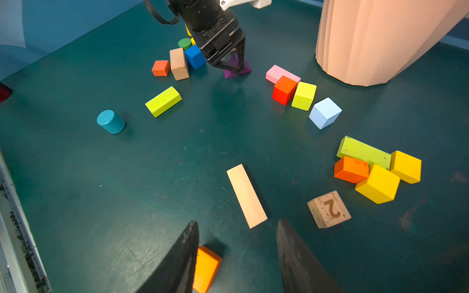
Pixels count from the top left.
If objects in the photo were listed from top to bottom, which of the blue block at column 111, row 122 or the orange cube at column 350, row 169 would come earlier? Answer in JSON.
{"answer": "the blue block"}
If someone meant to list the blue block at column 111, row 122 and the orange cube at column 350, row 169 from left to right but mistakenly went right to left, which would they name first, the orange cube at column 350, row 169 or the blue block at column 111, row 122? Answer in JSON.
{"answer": "the orange cube"}
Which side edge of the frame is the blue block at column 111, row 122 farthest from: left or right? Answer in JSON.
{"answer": "right"}
